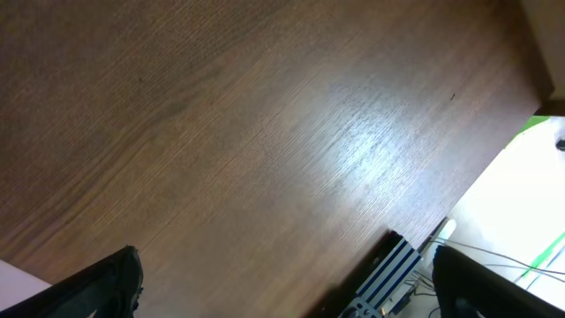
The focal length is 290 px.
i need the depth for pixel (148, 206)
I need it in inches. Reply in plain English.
The z-distance from the camera to pixel (148, 206) is 12.0 inches.
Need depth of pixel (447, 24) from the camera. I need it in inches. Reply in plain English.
Seen from the camera, pixel (447, 24) lies at a depth of 15.1 inches.
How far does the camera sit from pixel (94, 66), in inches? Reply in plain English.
In camera coordinates, pixel (94, 66) has a depth of 10.4 inches.
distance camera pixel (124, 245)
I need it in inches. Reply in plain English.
The depth of pixel (124, 245) is 12.0 inches.
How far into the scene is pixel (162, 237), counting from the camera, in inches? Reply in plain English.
The distance between the lens and pixel (162, 237) is 12.5 inches.
